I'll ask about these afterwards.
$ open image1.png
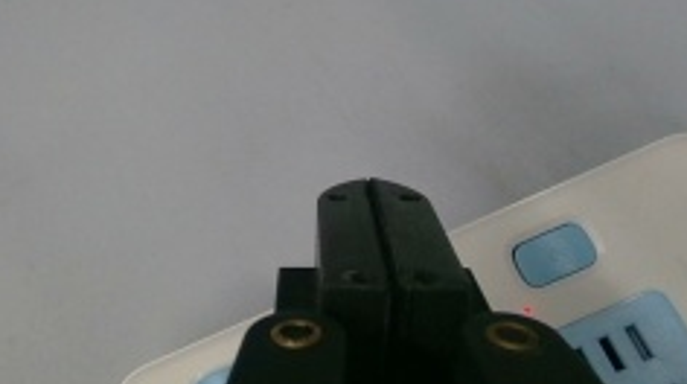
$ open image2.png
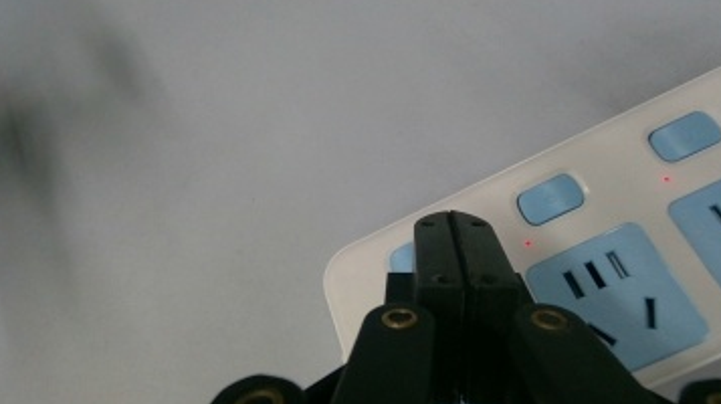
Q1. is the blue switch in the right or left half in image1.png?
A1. Right.

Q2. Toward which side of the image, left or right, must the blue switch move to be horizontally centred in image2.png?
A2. Left.

